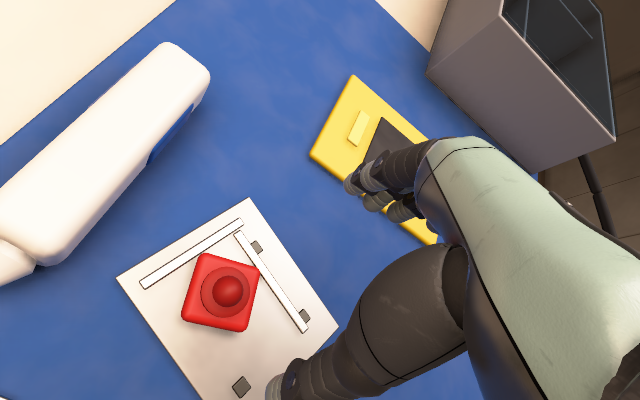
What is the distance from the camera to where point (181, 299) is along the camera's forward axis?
26.8 centimetres

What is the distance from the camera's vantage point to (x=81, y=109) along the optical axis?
0.911ft

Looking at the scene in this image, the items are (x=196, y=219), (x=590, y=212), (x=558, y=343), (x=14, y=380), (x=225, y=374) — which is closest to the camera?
(x=558, y=343)

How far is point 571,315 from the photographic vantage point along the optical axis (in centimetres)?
6.6

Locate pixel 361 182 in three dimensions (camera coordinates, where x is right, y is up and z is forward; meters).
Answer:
(0.022, 0.009, 0.200)

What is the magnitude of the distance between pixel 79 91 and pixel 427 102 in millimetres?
412

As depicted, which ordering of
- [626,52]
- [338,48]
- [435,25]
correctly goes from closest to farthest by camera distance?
1. [338,48]
2. [435,25]
3. [626,52]

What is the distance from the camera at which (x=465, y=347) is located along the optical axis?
0.314 feet

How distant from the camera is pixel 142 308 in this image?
0.253 meters

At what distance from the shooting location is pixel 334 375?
0.399ft

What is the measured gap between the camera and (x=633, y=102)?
186.0 centimetres

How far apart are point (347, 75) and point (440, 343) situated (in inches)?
15.80

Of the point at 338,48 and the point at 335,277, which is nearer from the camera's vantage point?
the point at 335,277

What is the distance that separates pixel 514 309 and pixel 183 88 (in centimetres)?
26.7

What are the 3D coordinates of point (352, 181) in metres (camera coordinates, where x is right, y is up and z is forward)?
(0.018, 0.010, 0.206)

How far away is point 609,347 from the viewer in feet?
0.199

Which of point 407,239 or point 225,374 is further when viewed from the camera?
point 407,239

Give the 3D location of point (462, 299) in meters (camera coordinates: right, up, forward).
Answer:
(0.034, -0.024, 0.090)

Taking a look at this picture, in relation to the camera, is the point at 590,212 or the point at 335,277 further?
the point at 590,212

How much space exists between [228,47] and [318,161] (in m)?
0.143

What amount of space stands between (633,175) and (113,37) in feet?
6.653

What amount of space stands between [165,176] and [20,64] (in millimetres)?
128

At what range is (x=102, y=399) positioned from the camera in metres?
0.228
